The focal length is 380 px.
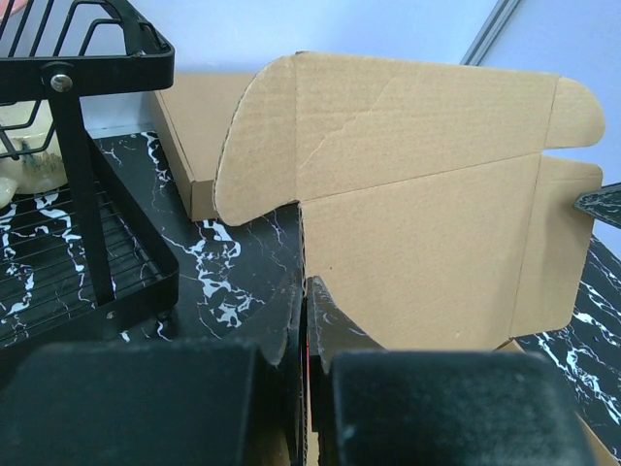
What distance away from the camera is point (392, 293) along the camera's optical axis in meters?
0.23

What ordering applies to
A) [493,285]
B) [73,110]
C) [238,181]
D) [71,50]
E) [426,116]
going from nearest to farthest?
[238,181]
[73,110]
[426,116]
[493,285]
[71,50]

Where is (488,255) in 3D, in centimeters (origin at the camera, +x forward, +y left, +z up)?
(28.6, -13.4, -1.5)

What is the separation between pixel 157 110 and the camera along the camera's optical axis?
0.44m

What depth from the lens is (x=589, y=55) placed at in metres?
0.62

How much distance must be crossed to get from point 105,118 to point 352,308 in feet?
1.39

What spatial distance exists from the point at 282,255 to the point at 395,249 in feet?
0.74

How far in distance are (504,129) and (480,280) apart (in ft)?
0.37

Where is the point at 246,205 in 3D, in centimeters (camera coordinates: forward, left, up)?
(14.0, 2.4, 1.2)

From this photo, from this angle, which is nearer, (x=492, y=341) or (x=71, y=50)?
(x=492, y=341)

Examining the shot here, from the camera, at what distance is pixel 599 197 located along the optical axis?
0.30 meters

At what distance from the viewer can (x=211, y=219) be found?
0.43 m

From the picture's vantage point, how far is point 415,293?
0.24m

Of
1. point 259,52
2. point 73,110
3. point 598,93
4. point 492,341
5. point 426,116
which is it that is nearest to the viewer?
point 73,110

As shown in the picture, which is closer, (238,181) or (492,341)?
(238,181)

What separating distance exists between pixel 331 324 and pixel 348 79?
0.11m

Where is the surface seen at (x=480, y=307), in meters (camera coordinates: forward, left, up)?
(0.302, -0.136, -0.057)

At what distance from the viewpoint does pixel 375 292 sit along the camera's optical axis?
0.22 m

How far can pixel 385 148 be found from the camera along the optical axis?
0.601ft

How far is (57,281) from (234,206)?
294 millimetres

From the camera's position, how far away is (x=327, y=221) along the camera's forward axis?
17.5 cm

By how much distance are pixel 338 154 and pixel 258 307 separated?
9.84 inches
